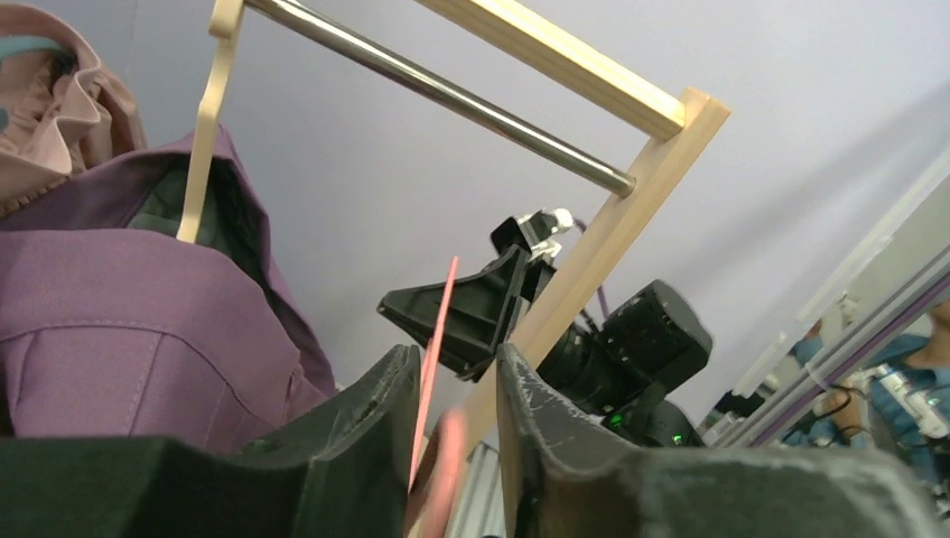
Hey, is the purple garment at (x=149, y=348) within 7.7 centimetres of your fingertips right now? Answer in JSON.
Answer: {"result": false}
